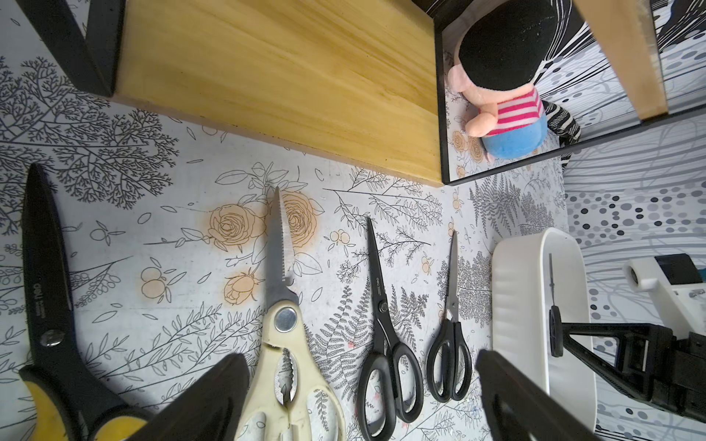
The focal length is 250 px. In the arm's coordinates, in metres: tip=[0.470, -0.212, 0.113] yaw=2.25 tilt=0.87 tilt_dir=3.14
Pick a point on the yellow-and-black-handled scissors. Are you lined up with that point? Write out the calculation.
Yellow-and-black-handled scissors: pixel (82, 411)
Spot straight below the gripper: (279, 322)
Gap right in the picture ~ -0.088 m
Gap up in the picture ~ -0.026 m
Picture right, in the arm's axes = (cos(yaw), sin(yaw)) = (cos(2.25), sin(2.25)) = (-0.628, 0.778)
Picture up, in the arm's axes = (-sin(yaw), cos(yaw)) = (-0.778, -0.628)
Move = gap right * picture right + gap up * picture up = -0.088 * (-0.628, 0.778) + (-0.026) * (-0.778, -0.628) = (0.075, -0.052) m
Goal = tip + move = (0.470, -0.212) + (0.075, -0.052) = (0.545, -0.264) m
Length of the move = sqrt(0.075**2 + (-0.052)**2) = 0.091 m
Lined up (within 0.02 m)? 0.091 >= 0.02, so no
